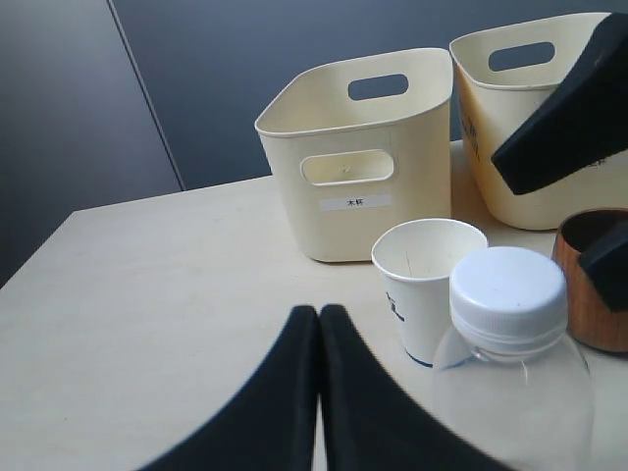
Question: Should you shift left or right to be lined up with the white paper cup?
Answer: right

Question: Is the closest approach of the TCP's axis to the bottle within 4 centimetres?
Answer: No.

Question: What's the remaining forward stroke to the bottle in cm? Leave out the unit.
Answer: 4.8

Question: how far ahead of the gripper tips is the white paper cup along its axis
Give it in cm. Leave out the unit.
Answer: 17.6

